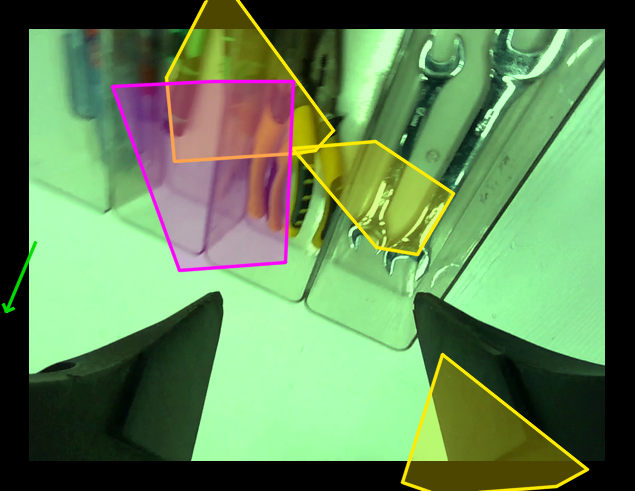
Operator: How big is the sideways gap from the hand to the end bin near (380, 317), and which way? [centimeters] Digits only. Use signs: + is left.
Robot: -5.3
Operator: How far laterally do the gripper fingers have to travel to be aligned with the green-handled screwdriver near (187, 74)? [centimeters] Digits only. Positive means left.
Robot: 8.8
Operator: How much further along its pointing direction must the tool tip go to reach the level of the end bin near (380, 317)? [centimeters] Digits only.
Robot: 7.6
